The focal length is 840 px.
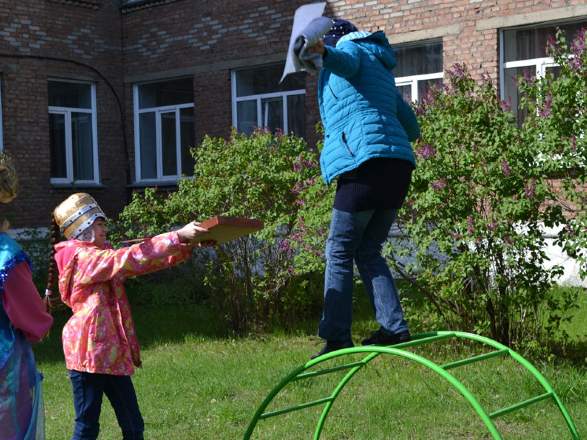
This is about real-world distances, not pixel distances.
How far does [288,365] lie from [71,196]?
3.67m

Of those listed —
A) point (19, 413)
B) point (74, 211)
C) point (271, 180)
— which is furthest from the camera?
point (271, 180)

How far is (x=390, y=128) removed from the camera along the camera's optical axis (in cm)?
417

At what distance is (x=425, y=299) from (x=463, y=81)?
191 cm

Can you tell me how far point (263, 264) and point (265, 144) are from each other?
4.34ft

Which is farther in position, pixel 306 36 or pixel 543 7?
pixel 543 7

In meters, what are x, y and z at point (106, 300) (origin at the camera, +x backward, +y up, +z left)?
(-4.15, -0.40, 0.92)

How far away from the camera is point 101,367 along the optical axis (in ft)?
13.2

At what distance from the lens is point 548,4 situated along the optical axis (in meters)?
11.5

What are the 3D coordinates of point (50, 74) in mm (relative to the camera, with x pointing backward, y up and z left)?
(-15448, 2660, 4453)

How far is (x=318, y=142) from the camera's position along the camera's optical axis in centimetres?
686

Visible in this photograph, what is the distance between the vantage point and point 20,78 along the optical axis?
49.2ft

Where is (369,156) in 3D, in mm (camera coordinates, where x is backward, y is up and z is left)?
(-4032, 304, -366)

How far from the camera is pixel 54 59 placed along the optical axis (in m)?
15.5

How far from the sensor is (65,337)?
4.17 metres

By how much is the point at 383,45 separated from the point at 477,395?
2.95 m

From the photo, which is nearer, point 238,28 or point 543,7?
point 543,7

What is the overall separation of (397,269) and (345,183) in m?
3.16

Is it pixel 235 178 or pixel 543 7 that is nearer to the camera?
pixel 235 178

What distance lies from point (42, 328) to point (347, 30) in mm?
2252

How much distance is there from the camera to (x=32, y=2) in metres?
15.2

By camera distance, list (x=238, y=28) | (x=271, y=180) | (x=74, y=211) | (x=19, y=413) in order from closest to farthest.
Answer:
(x=19, y=413) → (x=74, y=211) → (x=271, y=180) → (x=238, y=28)

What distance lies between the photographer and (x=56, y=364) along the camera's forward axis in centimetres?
830
